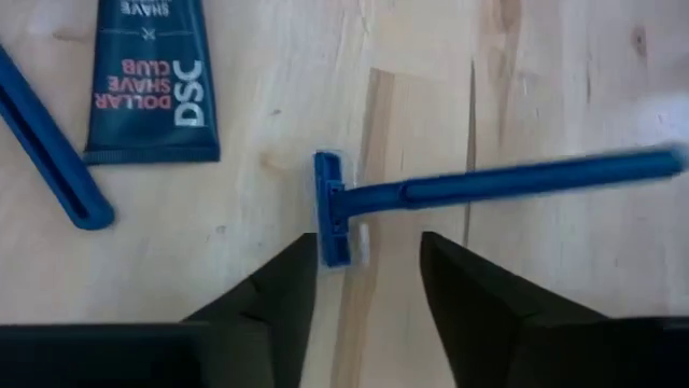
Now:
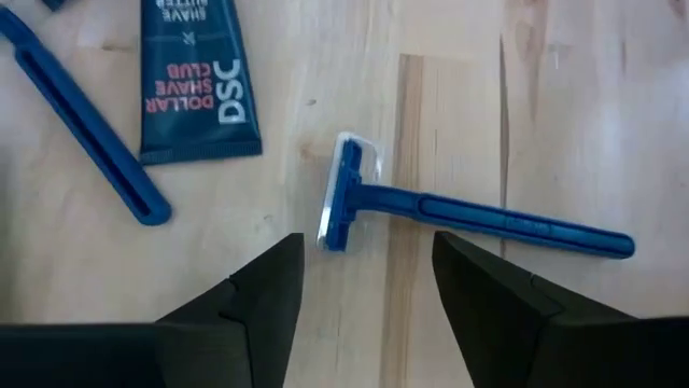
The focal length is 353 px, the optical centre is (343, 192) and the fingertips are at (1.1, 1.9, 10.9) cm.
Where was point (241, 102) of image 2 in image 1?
[201, 106]
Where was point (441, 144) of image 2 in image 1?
[408, 162]
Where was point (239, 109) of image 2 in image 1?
[198, 112]
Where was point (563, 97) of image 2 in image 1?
[530, 123]
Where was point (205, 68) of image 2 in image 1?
[163, 66]
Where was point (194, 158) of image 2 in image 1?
[145, 161]
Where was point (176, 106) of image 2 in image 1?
[129, 103]
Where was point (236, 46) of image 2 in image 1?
[199, 47]
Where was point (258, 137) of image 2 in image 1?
[217, 143]
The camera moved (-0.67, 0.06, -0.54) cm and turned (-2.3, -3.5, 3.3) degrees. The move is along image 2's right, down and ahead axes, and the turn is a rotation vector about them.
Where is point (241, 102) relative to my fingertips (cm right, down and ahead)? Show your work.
In image 1: (201, 106)
Lens distortion: small
With the camera's turn undone = (201, 106) rotated by (2.3, 3.5, -3.3) degrees = (219, 101)
Shift in x = 219 - 241 = -22 px
Pixels from centre = 219 - 343 = -124 px
Depth = (focal length * move right - pixels from centre * move ahead) / shift = (353 * (-0.67) - (-124) * (-0.54)) / (-22) = (-236.51 - 66.96) / (-22) = -303.47 / (-22) = 13.8 cm
Right of the camera = (x - centre x) * depth / focal length = (241 - 343) * 13.8 / 353 = -4.0 cm
Down from the camera = (y - centre y) * depth / focal length = (102 - 192) * 13.8 / 353 = -3.5 cm
From the fingertips = (right, down, depth) - fingertips = (-4.0, -3.5, 13.8) - (1.1, 1.9, 10.9) = (-5.1, -5.4, 2.9) cm
Would closing now pinch that exact spot? no
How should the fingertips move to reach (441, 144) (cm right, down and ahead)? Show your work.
In image 1: (408, 162)
Lens distortion: small, but the parallax is too slight for a reliable depth
Depth by eye ~ 14.0 cm
Right of the camera = (x - centre x) * depth / focal length = (441 - 343) * 14.0 / 353 = 3.9 cm
Down from the camera = (y - centre y) * depth / focal length = (144 - 192) * 14.0 / 353 = -1.9 cm
From the fingertips = (right, down, depth) - fingertips = (3.9, -1.9, 14.0) - (1.1, 1.9, 10.9) = (2.8, -3.8, 3.1) cm
Would closing now pinch that exact spot? no
